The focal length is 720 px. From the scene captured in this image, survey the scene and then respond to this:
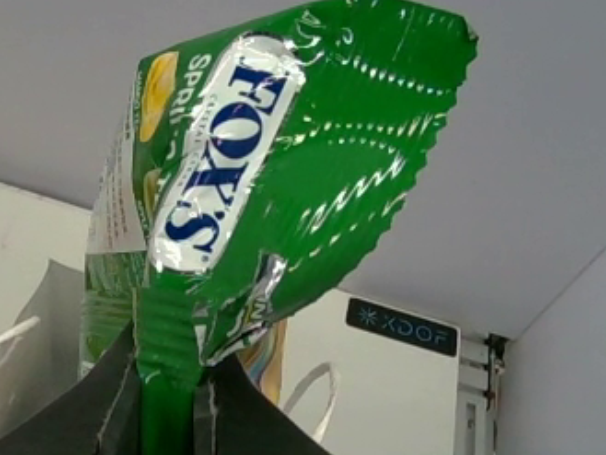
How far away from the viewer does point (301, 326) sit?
0.691 m

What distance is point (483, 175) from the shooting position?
0.607m

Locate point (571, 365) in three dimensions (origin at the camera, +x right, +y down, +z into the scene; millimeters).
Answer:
(214, 112, 608)

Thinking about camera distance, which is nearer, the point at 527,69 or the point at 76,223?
the point at 527,69

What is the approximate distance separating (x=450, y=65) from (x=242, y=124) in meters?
0.039

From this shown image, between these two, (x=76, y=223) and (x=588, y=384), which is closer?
(x=588, y=384)

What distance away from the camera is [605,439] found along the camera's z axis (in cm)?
52.8

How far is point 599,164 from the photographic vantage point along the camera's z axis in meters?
0.580

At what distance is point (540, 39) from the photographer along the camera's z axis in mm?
514

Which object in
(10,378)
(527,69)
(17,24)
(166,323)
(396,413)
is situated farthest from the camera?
(396,413)

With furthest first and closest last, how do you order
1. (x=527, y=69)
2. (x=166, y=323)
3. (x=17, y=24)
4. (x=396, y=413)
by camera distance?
(x=396, y=413) → (x=17, y=24) → (x=527, y=69) → (x=166, y=323)

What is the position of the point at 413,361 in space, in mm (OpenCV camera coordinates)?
(103, 128, 699)

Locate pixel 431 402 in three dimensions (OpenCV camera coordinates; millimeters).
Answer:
(116, 161, 676)

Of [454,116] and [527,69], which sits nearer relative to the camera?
[527,69]

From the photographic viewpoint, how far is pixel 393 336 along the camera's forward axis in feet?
2.333

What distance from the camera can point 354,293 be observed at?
738 mm

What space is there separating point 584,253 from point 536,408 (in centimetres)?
13.9

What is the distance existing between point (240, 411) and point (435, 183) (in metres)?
0.543

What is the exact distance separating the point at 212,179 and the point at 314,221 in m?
0.018

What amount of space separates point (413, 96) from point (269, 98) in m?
0.025

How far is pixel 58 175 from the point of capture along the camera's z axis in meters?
0.696

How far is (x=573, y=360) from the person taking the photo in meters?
0.607

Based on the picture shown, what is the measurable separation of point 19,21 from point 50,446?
22.08 inches
